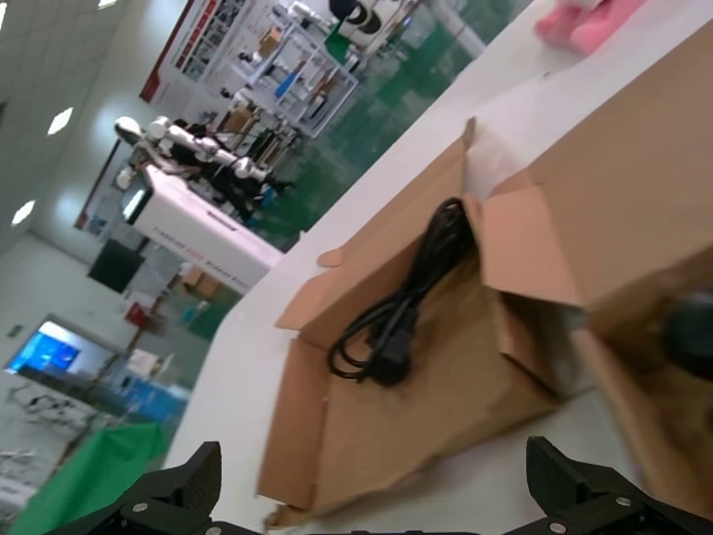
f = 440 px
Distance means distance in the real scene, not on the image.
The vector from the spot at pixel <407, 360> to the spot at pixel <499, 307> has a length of 13.1 centimeters.
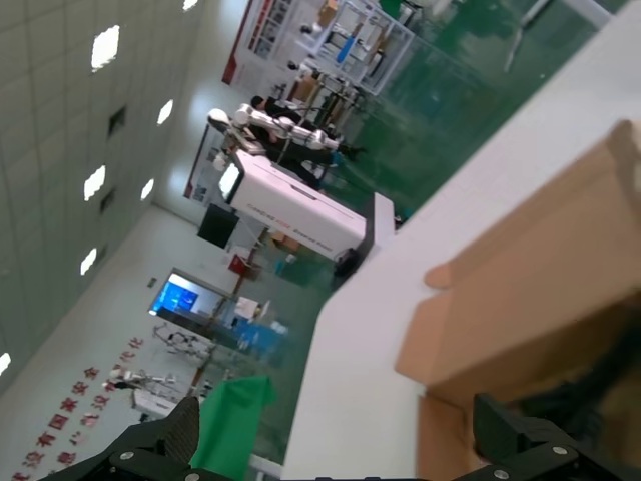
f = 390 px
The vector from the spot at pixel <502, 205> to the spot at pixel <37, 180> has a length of 550.7 centimeters.
